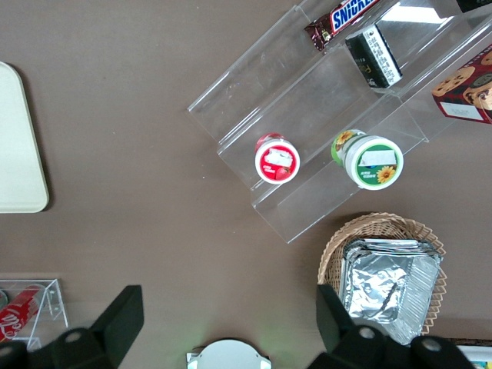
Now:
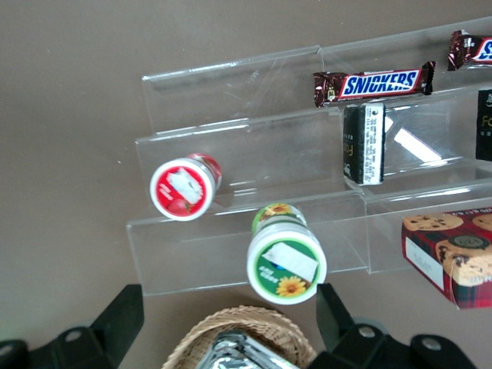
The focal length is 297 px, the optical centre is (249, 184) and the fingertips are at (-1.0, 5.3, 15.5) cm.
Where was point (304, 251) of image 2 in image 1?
[382, 148]
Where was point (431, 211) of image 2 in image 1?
[449, 72]
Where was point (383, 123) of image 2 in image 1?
[381, 36]
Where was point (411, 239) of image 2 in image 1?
[444, 101]
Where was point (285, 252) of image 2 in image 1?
[371, 156]
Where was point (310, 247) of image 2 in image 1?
[384, 143]
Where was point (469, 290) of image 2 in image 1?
out of view
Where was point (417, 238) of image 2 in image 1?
[448, 98]
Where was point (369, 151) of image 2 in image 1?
[382, 61]
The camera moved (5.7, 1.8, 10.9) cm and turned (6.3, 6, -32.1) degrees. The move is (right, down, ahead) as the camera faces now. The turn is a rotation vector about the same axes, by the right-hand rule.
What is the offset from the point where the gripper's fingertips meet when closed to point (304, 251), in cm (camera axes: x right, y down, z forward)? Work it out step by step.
In image 1: (382, 148)
Lens distortion: small
Without the rotation = (382, 148) rotated by (-6.3, -6, 32.1) degrees = (338, 245)
Disparity in x = 338 − 304 = 34 px
Pixels from centre = 338 − 249 = 89 px
Depth = (focal length × move right − pixels from centre × move ahead) / disparity = (297 × 5.7 − 89 × 10.9) / 34 = (1692.9 − 970.1) / 34 = 722.8 / 34 = 21.3 cm
Right of the camera = (x − centre x) × depth / focal length = (304 − 249) × 21.3 / 297 = 3.9 cm
Down from the camera = (y − centre y) × depth / focal length = (251 − 184) × 21.3 / 297 = 4.8 cm
Offset = (right, down, depth) − fingertips = (3.9, 4.8, 21.3) − (-1.0, 5.3, 15.5) = (4.9, -0.5, 5.8) cm
Between the fingers? no
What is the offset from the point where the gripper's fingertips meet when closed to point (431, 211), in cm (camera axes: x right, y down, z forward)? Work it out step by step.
In image 1: (449, 72)
Lens distortion: small, but the shift is too small to rely on once the turn is undone
Depth by eye ≈ 27.4 cm
Right of the camera ≈ 17.0 cm
Down from the camera ≈ 2.4 cm
Offset = (right, down, depth) − fingertips = (17.0, 2.4, 27.4) − (-1.0, 5.3, 15.5) = (18.0, -2.9, 11.9) cm
Between the fingers? no
